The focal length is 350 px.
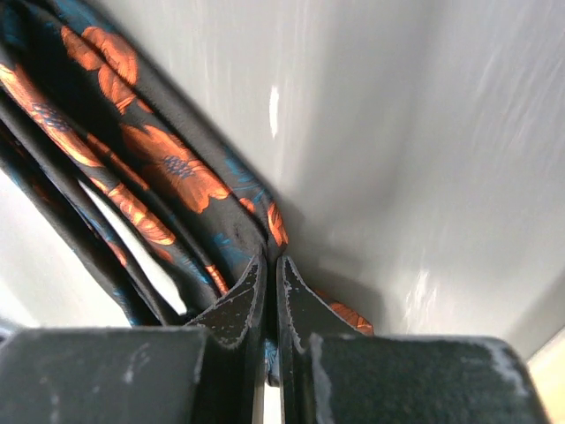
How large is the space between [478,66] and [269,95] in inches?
2.38

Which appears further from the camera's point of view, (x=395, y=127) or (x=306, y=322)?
(x=395, y=127)

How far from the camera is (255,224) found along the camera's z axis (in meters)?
0.14

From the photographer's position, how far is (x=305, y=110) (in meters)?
0.11

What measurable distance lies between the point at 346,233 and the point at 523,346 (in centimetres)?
9.0

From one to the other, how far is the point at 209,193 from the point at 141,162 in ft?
0.10

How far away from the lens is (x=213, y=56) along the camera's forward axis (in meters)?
0.11

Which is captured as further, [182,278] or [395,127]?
[182,278]

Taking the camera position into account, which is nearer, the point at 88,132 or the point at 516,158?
the point at 516,158

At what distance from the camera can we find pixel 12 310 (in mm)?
349

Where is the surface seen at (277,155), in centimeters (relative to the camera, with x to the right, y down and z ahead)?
(-0.2, -2.2, 12.7)

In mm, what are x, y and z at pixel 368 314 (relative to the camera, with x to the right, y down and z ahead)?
(41, 48, 165)

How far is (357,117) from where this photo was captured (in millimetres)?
108

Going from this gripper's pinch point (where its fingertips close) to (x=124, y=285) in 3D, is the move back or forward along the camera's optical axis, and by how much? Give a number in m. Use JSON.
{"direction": "forward", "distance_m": 0.028}

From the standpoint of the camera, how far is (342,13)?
0.09 metres

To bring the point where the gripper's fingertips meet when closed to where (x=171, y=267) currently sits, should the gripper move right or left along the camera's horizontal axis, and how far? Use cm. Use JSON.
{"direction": "left", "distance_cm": 4.9}

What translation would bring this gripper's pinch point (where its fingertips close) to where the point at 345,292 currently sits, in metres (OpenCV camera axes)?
(0.033, 0.016, 0.011)

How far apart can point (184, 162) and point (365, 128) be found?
0.228ft

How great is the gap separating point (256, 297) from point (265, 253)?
0.05 metres

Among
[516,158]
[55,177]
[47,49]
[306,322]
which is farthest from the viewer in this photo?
[55,177]

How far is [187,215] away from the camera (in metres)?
0.15

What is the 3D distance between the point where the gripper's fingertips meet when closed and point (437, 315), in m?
0.07

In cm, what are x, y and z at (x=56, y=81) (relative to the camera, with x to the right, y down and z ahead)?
(-8.6, -5.1, 13.0)

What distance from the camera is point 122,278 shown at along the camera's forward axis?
177 millimetres

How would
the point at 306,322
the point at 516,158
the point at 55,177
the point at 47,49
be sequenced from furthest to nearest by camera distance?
the point at 55,177 → the point at 47,49 → the point at 516,158 → the point at 306,322

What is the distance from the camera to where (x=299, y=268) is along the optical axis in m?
0.16

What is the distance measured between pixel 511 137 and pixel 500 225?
0.104ft
